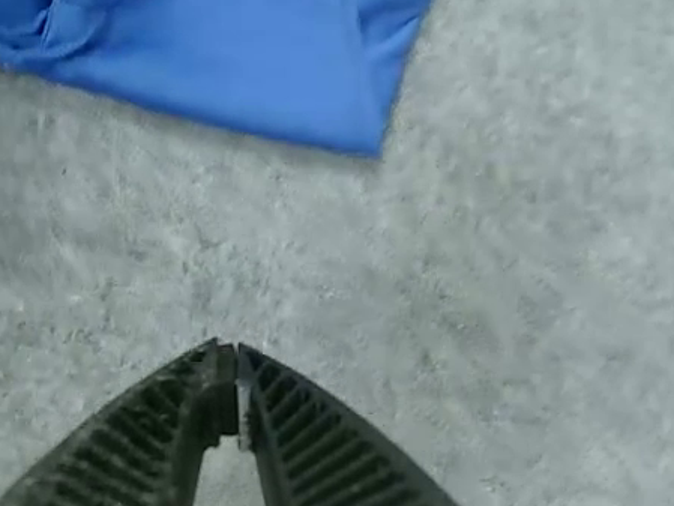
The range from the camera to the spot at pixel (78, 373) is 242 millimeters.
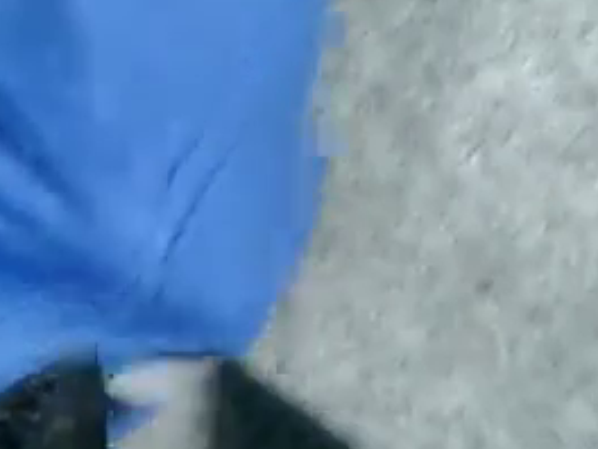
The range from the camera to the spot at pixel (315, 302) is 200 millimeters.
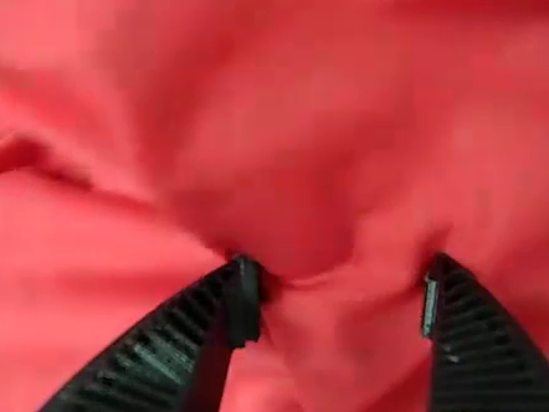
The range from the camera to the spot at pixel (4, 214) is 172 millimeters.
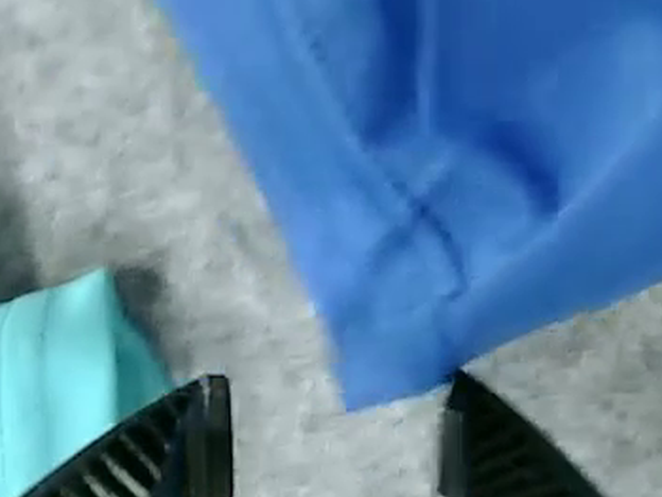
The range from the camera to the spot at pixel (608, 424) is 166 millimeters.
